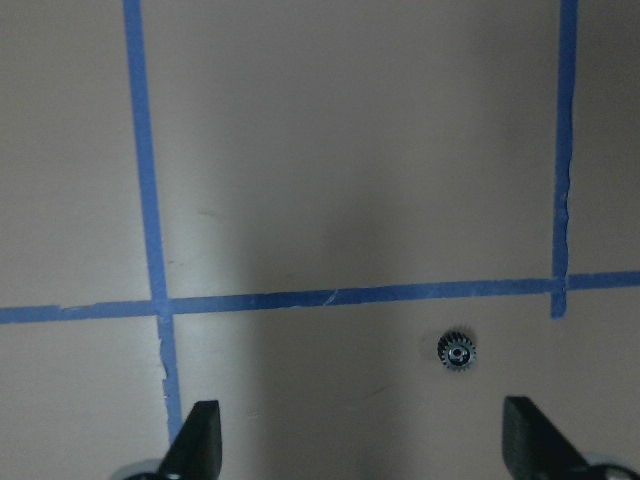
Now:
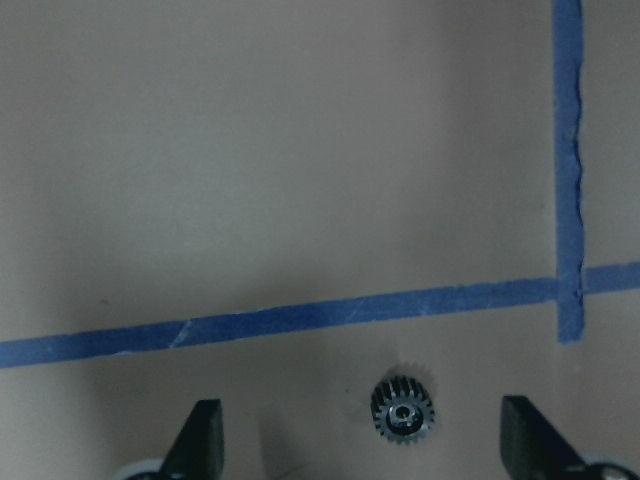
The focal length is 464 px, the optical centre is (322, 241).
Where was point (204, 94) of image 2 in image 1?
[360, 163]
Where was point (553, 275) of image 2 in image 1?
[549, 277]
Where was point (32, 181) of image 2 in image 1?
[258, 204]
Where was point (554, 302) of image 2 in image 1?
[549, 293]
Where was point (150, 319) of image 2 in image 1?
[314, 288]
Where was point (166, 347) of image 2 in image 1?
[321, 305]
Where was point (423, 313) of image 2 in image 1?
[472, 295]
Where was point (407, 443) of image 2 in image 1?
[459, 371]
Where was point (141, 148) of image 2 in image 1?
[322, 190]
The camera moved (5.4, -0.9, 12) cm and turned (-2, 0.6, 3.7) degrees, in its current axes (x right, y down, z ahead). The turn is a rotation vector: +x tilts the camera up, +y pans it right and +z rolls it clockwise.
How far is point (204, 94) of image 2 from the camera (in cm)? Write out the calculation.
Same point in image 1: (360, 163)
Lens distortion: small
Corrected for the turn = (360, 163) rotated by (2, -0.6, -3.7) degrees = (350, 144)
Shift in x = 350 - 204 = 146 px
Pixels from centre = 350 - 322 = 28 px
Depth = (focal length * move right - pixels from centre * move ahead) / shift = (464 * 5.4 - 28 * 12) / 146 = (2505.6 - 336) / 146 = 2169.6 / 146 = 14.9 cm
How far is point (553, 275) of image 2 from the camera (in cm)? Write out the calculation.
Same point in image 1: (549, 277)
Lens distortion: small
Corrected for the turn = (549, 277) rotated by (2, -0.6, -3.7) degrees = (544, 246)
Shift in y = 246 - 275 = -29 px
Pixels from centre = 246 - 241 = 5 px
Depth = (focal length * move down - pixels from centre * move ahead) / shift = (464 * (-0.9) - 5 * 12) / (-29) = (-417.6 - 60) / (-29) = -477.6 / (-29) = 16.5 cm
